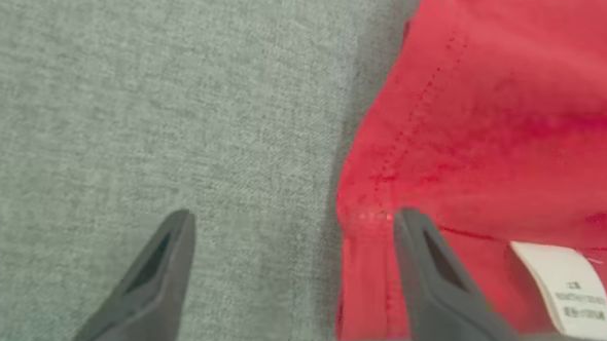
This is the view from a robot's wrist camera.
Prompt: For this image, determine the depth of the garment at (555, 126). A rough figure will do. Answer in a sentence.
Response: The depth is 173 millimeters.

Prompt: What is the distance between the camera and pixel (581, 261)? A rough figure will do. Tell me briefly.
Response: Roughly 157 millimeters from the viewpoint.

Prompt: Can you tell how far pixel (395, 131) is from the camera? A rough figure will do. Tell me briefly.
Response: 152 millimeters from the camera.

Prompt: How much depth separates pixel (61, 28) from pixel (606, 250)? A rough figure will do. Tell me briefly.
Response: Looks like 45 millimeters.

